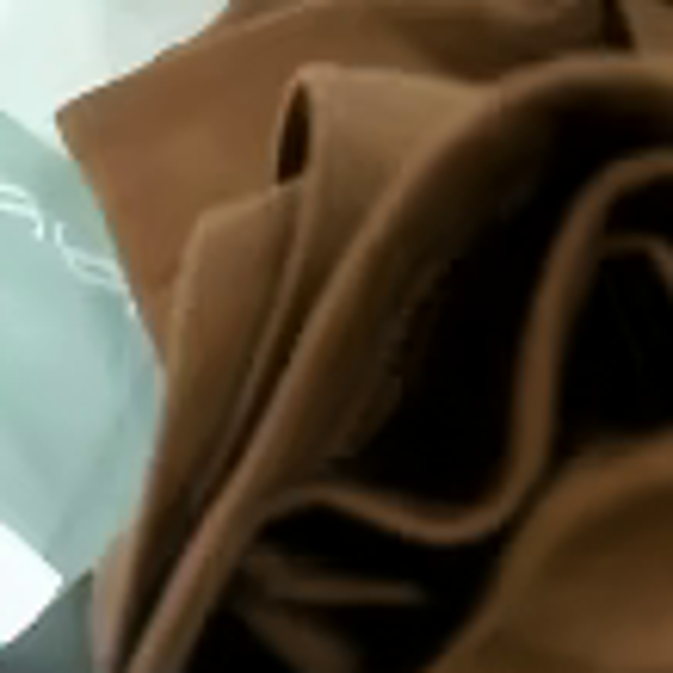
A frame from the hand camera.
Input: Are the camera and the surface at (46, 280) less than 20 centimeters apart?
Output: No.
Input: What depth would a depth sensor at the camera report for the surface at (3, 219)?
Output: Around 39.0 centimeters.
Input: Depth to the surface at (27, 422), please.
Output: Around 38.9 centimeters.
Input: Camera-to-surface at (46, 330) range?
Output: Around 38.4 centimeters.
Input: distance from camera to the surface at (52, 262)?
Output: Around 38.2 centimeters.
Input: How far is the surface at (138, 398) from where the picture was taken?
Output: Around 37.1 centimeters.
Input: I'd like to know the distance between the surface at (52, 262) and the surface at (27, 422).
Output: Around 4.6 centimeters.
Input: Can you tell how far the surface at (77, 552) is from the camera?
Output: Around 38.2 centimeters.
